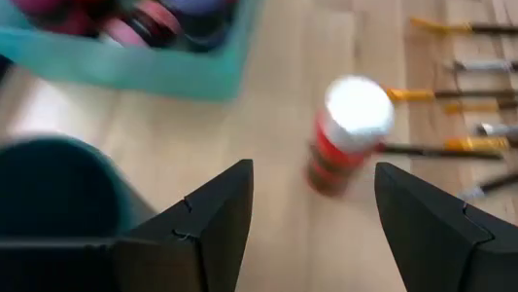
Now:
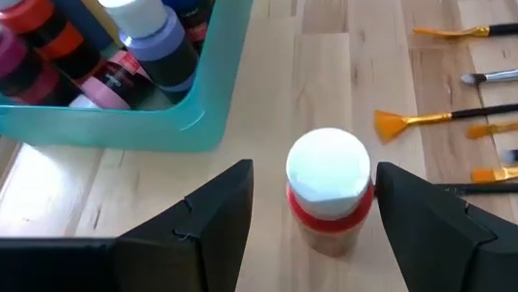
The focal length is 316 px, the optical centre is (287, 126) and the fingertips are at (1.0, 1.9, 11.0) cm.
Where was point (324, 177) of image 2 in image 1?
[354, 120]
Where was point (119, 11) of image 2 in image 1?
out of view
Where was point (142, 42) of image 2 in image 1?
out of view
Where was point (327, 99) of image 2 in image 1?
[331, 66]
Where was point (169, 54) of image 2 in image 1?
[212, 10]
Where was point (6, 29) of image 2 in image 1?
out of view
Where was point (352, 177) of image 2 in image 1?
[376, 122]
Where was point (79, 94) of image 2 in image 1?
[101, 34]
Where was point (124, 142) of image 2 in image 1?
[144, 84]
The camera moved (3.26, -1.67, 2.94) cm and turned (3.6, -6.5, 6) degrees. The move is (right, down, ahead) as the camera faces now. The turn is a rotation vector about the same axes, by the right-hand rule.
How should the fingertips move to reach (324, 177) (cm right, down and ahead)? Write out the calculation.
Same point in image 1: (354, 120)
Lens distortion: small
Corrected for the turn = (354, 120) rotated by (-3.6, 6.5, -6) degrees = (393, 131)
Disparity in x = 393 - 324 = 69 px
Pixels from centre = 393 - 287 = 106 px
Depth = (focal length * move right - pixels from centre * move ahead) / disparity = (316 * 3.26 - 106 * 2.94) / 69 = (1030.16 - 311.64) / 69 = 718.52 / 69 = 10.4 cm
Right of the camera = (x - centre x) * depth / focal length = (324 - 287) * 10.4 / 316 = 1.2 cm
Down from the camera = (y - centre y) * depth / focal length = (177 - 126) * 10.4 / 316 = 1.7 cm
From the fingertips = (right, down, depth) - fingertips = (1.2, 1.7, 10.4) - (1.0, 1.9, 11.0) = (0.2, -0.2, -0.6) cm
Would closing now pinch that exact spot? yes
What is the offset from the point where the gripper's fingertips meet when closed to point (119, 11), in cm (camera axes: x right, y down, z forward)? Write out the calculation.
Same point in image 1: out of view, so can't triangulate
Estimated depth: about 14.9 cm
Right of the camera = (x - centre x) * depth / focal length = (119 - 287) * 14.9 / 316 = -7.9 cm
Down from the camera = (y - centre y) * depth / focal length = (11 - 126) * 14.9 / 316 = -5.4 cm
From the fingertips = (right, down, depth) - fingertips = (-7.9, -5.4, 14.9) - (1.0, 1.9, 11.0) = (-8.9, -7.3, 3.9) cm
Would closing now pinch that exact spot? no
